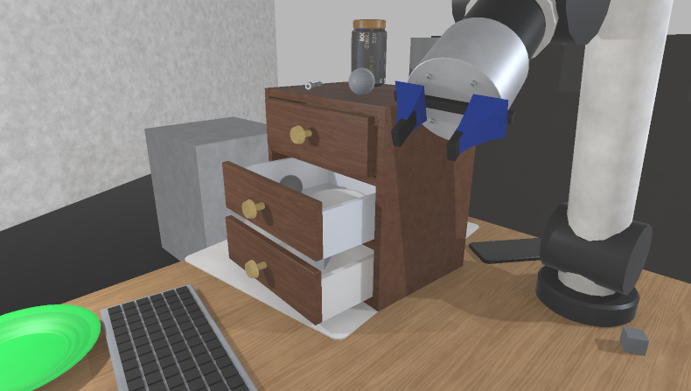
Prompt: How far from the camera would you say the phone seen at 507,250 is?
Response: That's 32.2 in.

Prompt: Tell me which of the ball seen at 361,81 and the jar seen at 370,47 is more distant from the lens.
Response: It's the jar.

Prompt: How far from the phone seen at 507,250 is the ball seen at 361,81?
Response: About 17.0 in apart.

Prompt: Tell me whether the point at 413,84 is closer to the camera than the block seen at 633,340. Answer yes or no.
Response: Yes.

Prompt: what depth is the point at 28,269 at
Response: Looks like 83.8 in.

Prompt: How far from the camera would you say the point at 195,218 is?
Response: Roughly 76.9 in.

Prompt: What is the depth value of the point at 587,182?
Response: The camera is 22.6 in from the point at 587,182.

Prompt: distance from the point at 537,293 to the jar seen at 370,47?
Response: Close to 19.1 in.

